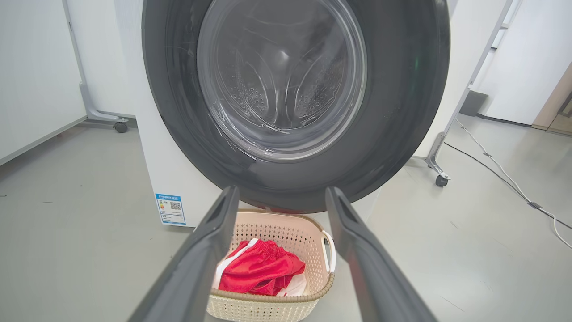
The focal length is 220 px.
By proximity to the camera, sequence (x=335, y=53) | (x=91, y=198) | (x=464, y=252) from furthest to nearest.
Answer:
1. (x=464, y=252)
2. (x=91, y=198)
3. (x=335, y=53)

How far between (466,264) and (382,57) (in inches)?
31.67

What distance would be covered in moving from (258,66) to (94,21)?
0.924 metres

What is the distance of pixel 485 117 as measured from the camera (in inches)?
94.04

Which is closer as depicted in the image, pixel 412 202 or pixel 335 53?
pixel 335 53

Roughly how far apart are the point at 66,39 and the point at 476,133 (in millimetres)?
2948

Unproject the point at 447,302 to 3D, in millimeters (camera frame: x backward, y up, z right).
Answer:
(-603, -381, 459)

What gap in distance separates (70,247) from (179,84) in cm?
43.7

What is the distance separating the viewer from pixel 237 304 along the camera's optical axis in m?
0.377

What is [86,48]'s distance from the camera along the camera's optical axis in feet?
2.863

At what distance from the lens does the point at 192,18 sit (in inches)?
13.30

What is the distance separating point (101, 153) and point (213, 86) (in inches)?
25.62

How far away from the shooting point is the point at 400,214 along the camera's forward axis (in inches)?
35.22

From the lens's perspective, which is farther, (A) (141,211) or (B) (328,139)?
(A) (141,211)

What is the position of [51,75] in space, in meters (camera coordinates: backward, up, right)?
(-0.794, 0.380, -0.941)

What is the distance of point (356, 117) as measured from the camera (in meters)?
0.394

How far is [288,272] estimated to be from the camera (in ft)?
1.454

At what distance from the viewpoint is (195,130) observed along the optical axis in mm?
419

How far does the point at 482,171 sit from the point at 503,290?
1.011 meters

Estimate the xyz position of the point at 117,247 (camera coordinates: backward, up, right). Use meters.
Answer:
(-0.483, -0.177, -0.393)

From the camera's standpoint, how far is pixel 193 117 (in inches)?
16.15

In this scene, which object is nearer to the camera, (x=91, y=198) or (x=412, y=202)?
(x=91, y=198)

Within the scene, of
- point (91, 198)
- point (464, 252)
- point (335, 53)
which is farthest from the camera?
point (464, 252)
